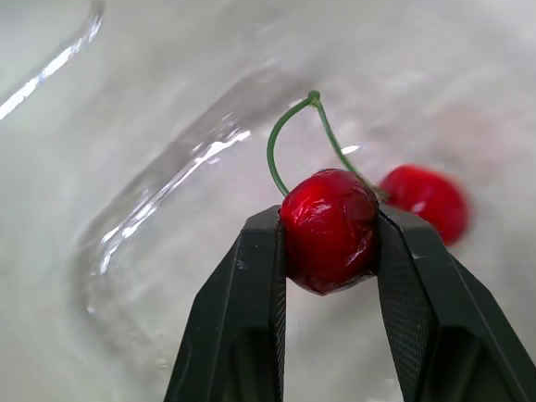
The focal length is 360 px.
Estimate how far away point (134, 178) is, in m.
0.152
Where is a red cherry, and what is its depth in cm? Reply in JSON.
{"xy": [328, 214], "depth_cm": 8.2}
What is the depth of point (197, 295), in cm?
6.5
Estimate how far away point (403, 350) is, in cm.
7.0
